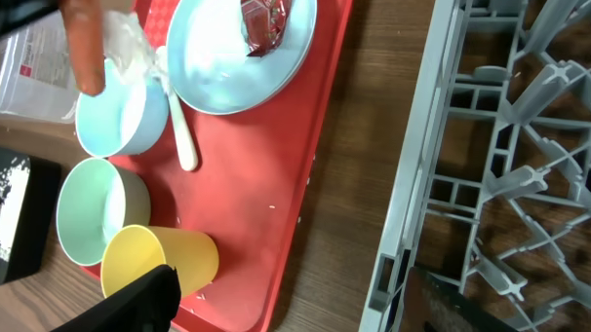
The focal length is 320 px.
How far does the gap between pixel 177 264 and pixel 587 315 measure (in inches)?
11.29

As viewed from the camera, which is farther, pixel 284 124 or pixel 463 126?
pixel 284 124

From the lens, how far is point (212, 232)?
0.327 m

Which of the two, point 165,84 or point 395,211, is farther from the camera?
point 165,84

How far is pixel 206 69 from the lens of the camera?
0.359m

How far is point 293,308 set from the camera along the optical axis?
0.285m

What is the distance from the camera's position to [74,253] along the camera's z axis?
350 millimetres

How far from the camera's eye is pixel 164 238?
0.843ft

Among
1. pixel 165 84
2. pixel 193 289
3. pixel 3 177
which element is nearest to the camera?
pixel 193 289

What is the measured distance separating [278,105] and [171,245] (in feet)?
0.533

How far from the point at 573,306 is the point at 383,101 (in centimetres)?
19.2

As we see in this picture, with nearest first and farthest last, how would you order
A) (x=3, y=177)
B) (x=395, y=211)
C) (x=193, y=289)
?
1. (x=395, y=211)
2. (x=193, y=289)
3. (x=3, y=177)

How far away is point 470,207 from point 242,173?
0.204 meters

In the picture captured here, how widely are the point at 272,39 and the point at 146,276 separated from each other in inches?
11.07

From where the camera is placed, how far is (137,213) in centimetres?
33.6

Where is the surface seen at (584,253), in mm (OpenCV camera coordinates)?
(189, 57, 209)

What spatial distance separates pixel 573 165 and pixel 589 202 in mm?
25

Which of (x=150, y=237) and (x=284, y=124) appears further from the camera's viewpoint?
(x=284, y=124)

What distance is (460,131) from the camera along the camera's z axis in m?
0.247

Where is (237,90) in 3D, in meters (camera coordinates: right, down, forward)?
(-0.062, -0.081, 0.337)

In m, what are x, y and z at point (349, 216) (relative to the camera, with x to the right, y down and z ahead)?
(0.047, 0.044, 0.275)

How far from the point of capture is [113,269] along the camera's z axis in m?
0.272

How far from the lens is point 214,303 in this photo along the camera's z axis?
31.6 cm
